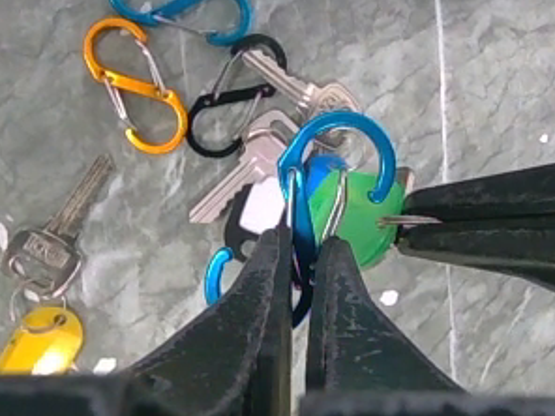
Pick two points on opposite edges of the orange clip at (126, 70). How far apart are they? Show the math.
Physical size ≈ 5.1 cm
Endpoints: (101, 21), (167, 150)
Size in the image = √((167 - 101)² + (150 - 21)²) = 145 px
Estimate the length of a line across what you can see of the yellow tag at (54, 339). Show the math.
Physical size ≈ 2.4 cm
Endpoints: (10, 339), (83, 339)
Size in the image = 83 - 10 = 73 px
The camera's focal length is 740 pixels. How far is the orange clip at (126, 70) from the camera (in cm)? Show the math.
Depth = focal length · physical size / size in the image = 740 · 5.1 / 145 = 26.0 cm
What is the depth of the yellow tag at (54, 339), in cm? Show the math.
Depth = focal length · physical size / size in the image = 740 · 2.4 / 73 = 24.3 cm
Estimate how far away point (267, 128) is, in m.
0.28
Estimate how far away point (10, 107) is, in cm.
25.1
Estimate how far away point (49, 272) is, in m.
0.26
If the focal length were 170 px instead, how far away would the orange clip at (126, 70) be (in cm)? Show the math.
Depth = focal length · physical size / size in the image = 170 · 5.1 / 145 = 6.0 cm
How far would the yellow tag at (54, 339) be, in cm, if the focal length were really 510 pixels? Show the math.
Depth = focal length · physical size / size in the image = 510 · 2.4 / 73 = 16.8 cm
